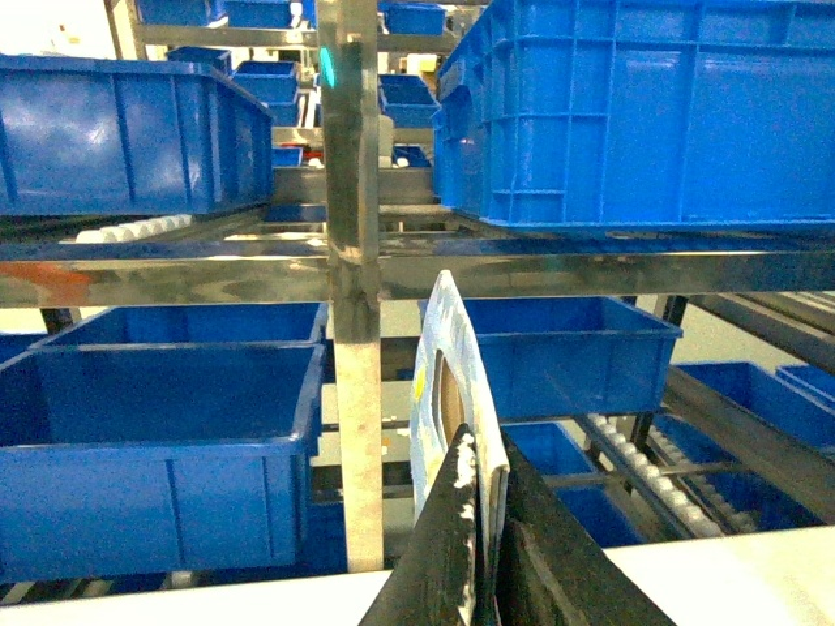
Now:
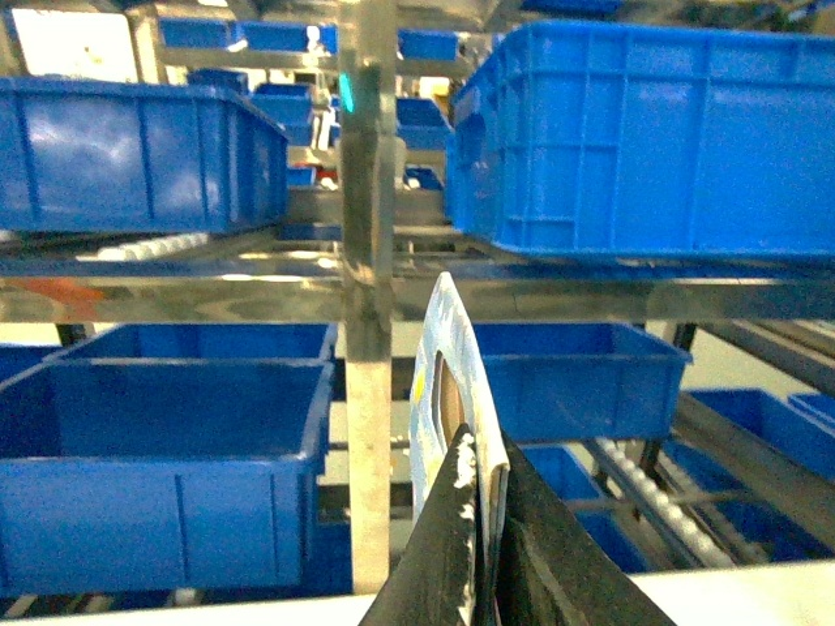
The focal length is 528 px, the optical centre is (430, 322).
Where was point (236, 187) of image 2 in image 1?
[219, 166]
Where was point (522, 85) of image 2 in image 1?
[508, 54]
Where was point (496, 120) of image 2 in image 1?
[482, 92]
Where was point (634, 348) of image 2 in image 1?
[624, 323]
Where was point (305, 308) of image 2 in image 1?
[293, 288]
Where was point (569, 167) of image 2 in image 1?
[556, 139]
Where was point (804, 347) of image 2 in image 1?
[791, 319]
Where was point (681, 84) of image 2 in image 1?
[670, 51]
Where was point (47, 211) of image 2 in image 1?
[25, 196]
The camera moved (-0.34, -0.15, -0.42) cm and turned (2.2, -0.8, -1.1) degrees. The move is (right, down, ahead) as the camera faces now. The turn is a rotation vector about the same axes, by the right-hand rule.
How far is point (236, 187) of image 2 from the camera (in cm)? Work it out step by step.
Same point in image 1: (219, 166)
Lens distortion: small
With the camera's turn undone = (219, 166) rotated by (-2.2, 0.8, 1.1) degrees = (232, 185)
Disparity in x = 232 − 236 = -4 px, too small to triangulate
Estimated depth ≈ 68.3 cm
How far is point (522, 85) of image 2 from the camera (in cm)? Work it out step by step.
Same point in image 1: (508, 54)
Lens distortion: small
With the camera's turn undone = (508, 54) rotated by (-2.2, 0.8, 1.1) degrees = (519, 80)
Disparity in y = 80 − 85 = -5 px, too small to triangulate
Estimated depth ≈ 39.1 cm
